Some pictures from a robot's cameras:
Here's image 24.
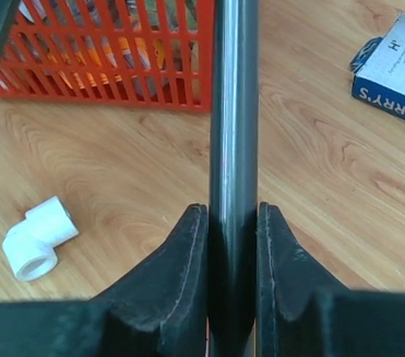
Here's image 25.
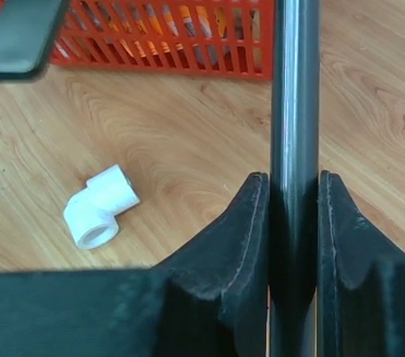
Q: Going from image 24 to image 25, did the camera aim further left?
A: Yes
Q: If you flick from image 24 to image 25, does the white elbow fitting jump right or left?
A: Right
